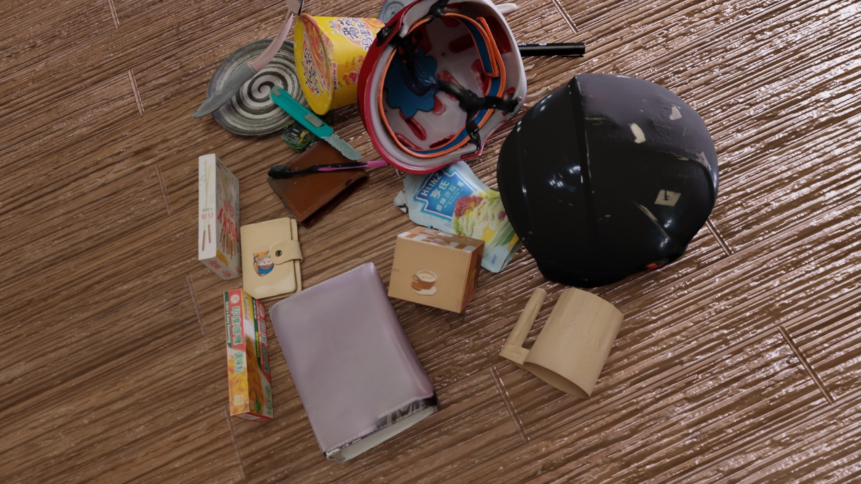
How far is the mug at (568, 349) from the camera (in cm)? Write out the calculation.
Endpoints: (591, 293), (546, 383)
Actual size ≈ 12.1 cm
Apparent size = √((591 − 546)² + (383 − 293)²) = 101 px
Focal length ≈ 620 px
Depth = focal length × actual size ÷ apparent size = 620 × 12.1 ÷ 101 = 74.3 cm
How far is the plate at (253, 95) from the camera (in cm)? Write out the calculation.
Endpoints: (206, 96), (304, 97)
Actual size ≈ 15.4 cm
Apparent size = √((304 − 206)² + (97 − 96)²) = 98 px
Depth = focal length × actual size ÷ apparent size = 620 × 15.4 ÷ 98 = 97.4 cm
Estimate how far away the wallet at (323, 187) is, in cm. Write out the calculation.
Endpoints: (288, 209), (350, 159)
Actual size ≈ 11.5 cm
Apparent size = √((350 − 288)² + (209 − 159)²) = 80 px
Depth = focal length × actual size ÷ apparent size = 620 × 11.5 ÷ 80 = 89.1 cm
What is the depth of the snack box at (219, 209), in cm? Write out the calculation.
Endpoints: (215, 154), (218, 276)
Actual size ≈ 16.9 cm
Apparent size = √((218 − 215)² + (276 − 154)²) = 122 px
Depth = focal length × actual size ÷ apparent size = 620 × 16.9 ÷ 122 = 85.9 cm
